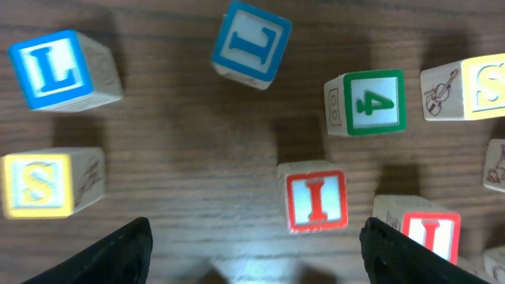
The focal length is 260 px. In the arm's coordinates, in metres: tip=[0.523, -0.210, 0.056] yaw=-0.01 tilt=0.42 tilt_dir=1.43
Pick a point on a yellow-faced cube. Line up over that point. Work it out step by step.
Yellow-faced cube: at (463, 84)
Spot straight below the gripper: (246, 194)
Gap right in the picture: about 0.103 m
Gap up in the picture: about 0.061 m
Picture right, in the arm's axes = (cos(yaw), sin(yaw)) = (cos(-0.01), sin(-0.01)) = (1.000, -0.010)
Picture up, in the arm's axes = (-sin(yaw), cos(yaw)) = (0.010, 1.000)
Move = gap right * picture right + gap up * picture up = 0.103 * (1.000, -0.010) + 0.061 * (0.010, 1.000) = (0.104, 0.060) m
Goal = tip + move = (0.523, -0.210) + (0.104, 0.060) = (0.627, -0.150) m
Length of the move = sqrt(0.104^2 + 0.060^2) = 0.120 m
Lined up to begin with (within 0.02 m)? 0.120 >= 0.02, so no
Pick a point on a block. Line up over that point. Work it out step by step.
Block: at (61, 62)
Spot straight below the gripper: (246, 194)
Gap right in the picture: about -0.085 m
Gap up in the picture: about 0.067 m
Picture right, in the arm's axes = (cos(yaw), sin(yaw)) = (cos(-0.01), sin(-0.01)) = (1.000, -0.010)
Picture up, in the arm's axes = (-sin(yaw), cos(yaw)) = (0.010, 1.000)
Move = gap right * picture right + gap up * picture up = -0.085 * (1.000, -0.010) + 0.067 * (0.010, 1.000) = (-0.084, 0.068) m
Goal = tip + move = (0.523, -0.210) + (-0.084, 0.068) = (0.439, -0.142) m
Length of the move = sqrt((-0.084)^2 + 0.068^2) = 0.108 m
Lined up to begin with (within 0.02 m)? 0.108 >= 0.02, so no
